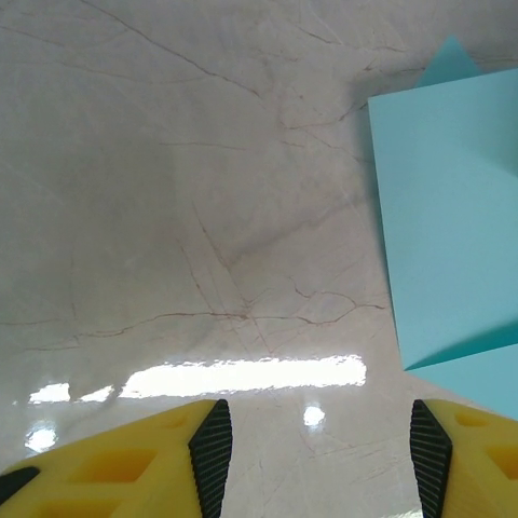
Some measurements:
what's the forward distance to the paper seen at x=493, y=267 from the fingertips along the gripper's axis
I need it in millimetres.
Roughly 85 millimeters.

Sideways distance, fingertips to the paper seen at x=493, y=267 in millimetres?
Roughly 71 millimeters right for the paper seen at x=493, y=267.

